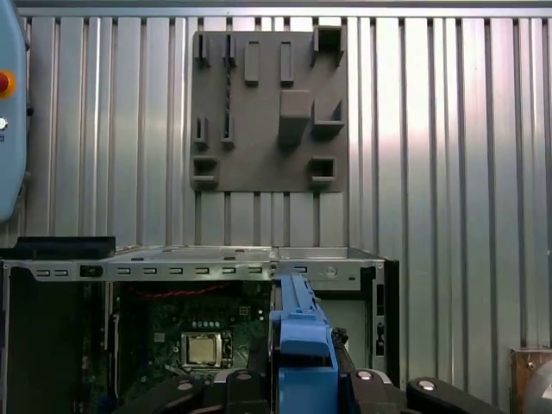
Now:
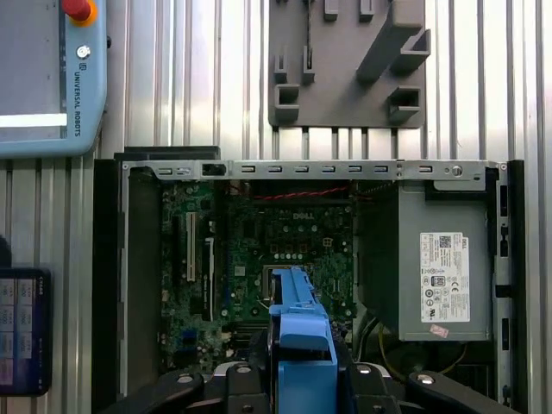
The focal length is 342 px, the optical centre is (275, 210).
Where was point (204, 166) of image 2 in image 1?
[82, 267]
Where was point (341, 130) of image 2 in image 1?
[263, 194]
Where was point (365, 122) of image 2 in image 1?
[286, 187]
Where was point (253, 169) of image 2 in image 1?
[128, 271]
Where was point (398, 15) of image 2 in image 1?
[286, 108]
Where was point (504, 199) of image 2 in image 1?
[380, 298]
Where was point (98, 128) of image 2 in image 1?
[19, 197]
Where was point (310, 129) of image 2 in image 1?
[232, 194]
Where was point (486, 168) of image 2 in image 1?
[362, 268]
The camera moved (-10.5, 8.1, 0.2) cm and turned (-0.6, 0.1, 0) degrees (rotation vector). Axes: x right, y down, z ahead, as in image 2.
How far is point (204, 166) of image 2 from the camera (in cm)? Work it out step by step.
In image 1: (82, 267)
Lens distortion: small
With the camera's turn undone = (82, 267) rotated by (0.6, -0.1, 0) degrees = (82, 263)
Shift in x = 82 − 204 = -122 px
Pixels from centre = 82 − 275 = -193 px
Depth = (focal length × move right − pixels from centre × move ahead) ÷ shift = (342 × (-10.5) − (-193) × 0.2) ÷ (-122) = (-3591 − (-38.6)) ÷ (-122) = -3552.4 ÷ (-122) = 29.1 cm
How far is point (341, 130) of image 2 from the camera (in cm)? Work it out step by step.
In image 1: (263, 194)
Lens distortion: small
With the camera's turn undone = (263, 194) rotated by (0.6, -0.1, 0) degrees = (262, 190)
Shift in x = 262 − 341 = -79 px
Pixels from centre = 262 − 275 = -13 px
Depth = (focal length × move right − pixels from centre × move ahead) ÷ shift = (342 × (-10.5) − (-13) × 0.2) ÷ (-79) = (-3591 − (-2.6)) ÷ (-79) = -3588.4 ÷ (-79) = 45.4 cm
